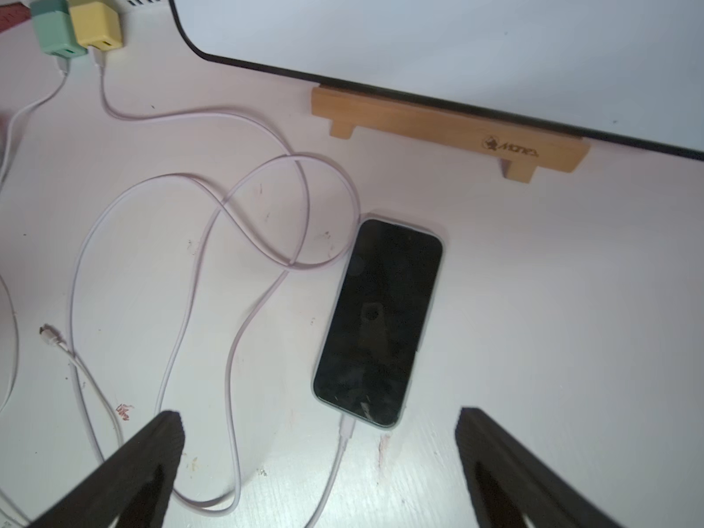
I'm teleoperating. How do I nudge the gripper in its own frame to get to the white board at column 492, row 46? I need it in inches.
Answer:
Right 4.2 inches / up 4.6 inches / forward 6.2 inches.
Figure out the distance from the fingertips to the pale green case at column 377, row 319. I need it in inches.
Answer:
6.0 inches.
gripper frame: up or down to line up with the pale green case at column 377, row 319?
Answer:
Down.
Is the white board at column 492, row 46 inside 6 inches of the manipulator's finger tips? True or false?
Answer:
False.
